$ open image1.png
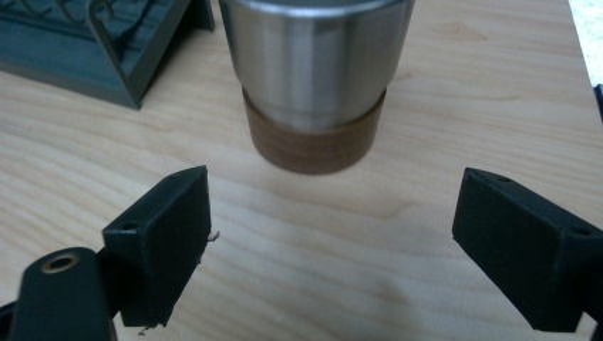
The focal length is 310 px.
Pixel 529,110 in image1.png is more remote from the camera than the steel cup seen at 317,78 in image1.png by 7.4 cm.
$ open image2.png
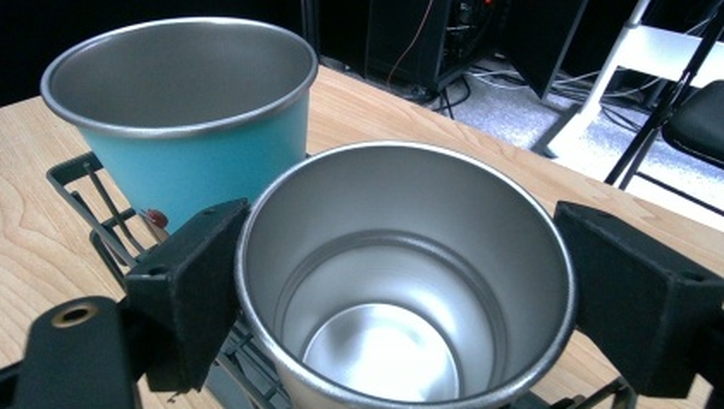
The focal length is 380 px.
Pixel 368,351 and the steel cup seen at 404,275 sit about 2.8 cm from each other.
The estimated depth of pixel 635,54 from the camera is 135.1 cm.
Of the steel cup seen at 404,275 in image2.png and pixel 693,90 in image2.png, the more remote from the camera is pixel 693,90 in image2.png.
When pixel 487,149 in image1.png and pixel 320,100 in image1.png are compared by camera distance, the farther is pixel 487,149 in image1.png.
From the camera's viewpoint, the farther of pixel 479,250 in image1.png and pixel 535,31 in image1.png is pixel 535,31 in image1.png.
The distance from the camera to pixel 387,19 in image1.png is 9.2 cm.
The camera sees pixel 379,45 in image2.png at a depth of 144.5 cm.
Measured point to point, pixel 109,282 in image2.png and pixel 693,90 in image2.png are 174.4 cm apart.
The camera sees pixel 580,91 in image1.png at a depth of 18.7 cm.
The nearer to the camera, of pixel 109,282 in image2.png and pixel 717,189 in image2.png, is pixel 109,282 in image2.png.
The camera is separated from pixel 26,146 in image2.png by 34.4 cm.
